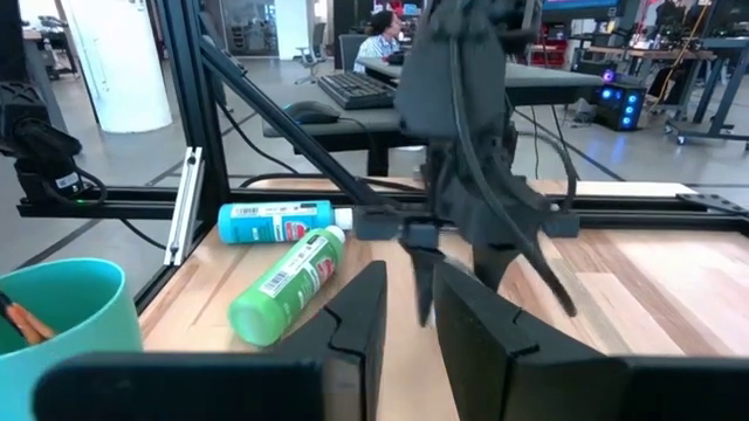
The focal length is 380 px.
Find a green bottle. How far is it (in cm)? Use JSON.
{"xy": [266, 308], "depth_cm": 31.1}
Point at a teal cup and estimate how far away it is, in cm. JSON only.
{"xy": [71, 291], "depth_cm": 21.8}
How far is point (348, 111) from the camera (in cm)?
85.9
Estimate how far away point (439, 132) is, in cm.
26.1
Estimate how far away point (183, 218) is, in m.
0.457
